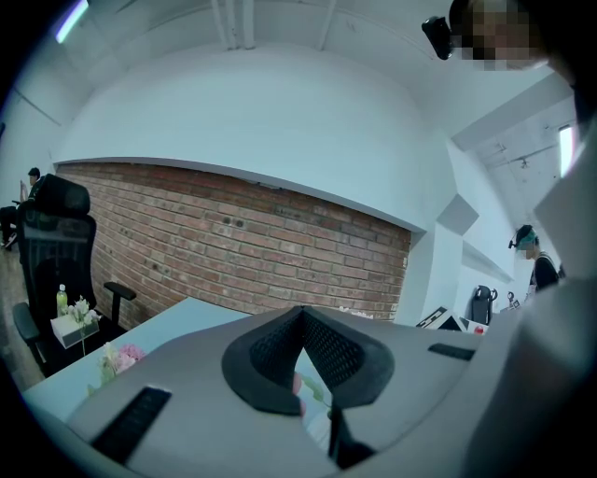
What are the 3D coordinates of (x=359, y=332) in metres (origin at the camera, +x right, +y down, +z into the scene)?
(0.031, 0.050, 0.062)

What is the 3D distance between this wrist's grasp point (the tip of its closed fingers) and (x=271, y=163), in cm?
62.2

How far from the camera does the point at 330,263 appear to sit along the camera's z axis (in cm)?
72.7

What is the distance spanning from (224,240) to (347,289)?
70.0cm

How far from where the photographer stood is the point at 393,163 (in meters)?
0.686

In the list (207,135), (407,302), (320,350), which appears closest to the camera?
(320,350)

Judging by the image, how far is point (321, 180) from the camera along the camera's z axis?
60.9 cm

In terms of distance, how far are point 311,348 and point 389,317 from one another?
0.987 metres

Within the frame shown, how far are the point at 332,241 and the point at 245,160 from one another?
1.911 feet

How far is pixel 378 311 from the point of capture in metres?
0.750

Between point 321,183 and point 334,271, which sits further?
point 334,271

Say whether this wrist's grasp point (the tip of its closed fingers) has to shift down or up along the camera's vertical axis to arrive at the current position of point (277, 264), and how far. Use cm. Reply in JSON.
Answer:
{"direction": "down", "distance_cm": 8.1}

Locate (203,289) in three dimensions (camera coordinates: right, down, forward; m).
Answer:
(-0.496, 0.269, 0.616)

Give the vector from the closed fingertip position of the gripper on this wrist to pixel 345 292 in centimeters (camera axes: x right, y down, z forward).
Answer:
(23.9, 25.0, 61.8)

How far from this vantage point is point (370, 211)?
682 millimetres

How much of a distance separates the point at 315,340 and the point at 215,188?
81.5 centimetres

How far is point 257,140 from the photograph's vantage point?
579 millimetres

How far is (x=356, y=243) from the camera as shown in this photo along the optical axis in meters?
0.759

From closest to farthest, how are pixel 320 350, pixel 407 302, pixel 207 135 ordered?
pixel 320 350, pixel 207 135, pixel 407 302

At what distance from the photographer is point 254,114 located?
0.585 meters

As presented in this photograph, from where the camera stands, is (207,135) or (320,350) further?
(207,135)

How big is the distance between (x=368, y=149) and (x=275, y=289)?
0.903m

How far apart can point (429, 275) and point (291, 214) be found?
2.796 ft

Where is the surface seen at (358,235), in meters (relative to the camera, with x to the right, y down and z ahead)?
(0.327, -0.010, 0.764)

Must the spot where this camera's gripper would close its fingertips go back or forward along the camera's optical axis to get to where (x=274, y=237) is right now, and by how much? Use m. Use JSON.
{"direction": "forward", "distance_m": 0.584}

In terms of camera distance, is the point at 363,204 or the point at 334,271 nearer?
the point at 363,204

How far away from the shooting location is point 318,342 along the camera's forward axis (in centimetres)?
8.1
